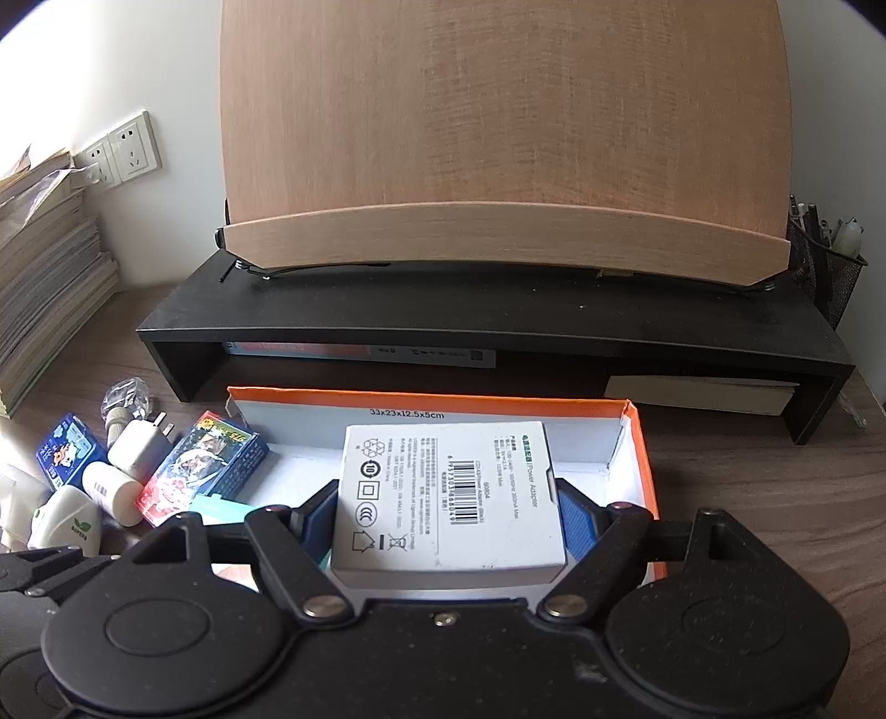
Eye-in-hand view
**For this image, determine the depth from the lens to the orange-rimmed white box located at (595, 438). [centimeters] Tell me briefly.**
I'd say 20.6cm.

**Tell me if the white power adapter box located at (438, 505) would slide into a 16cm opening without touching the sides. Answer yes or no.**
Yes

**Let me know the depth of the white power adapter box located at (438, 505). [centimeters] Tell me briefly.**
12.0cm.

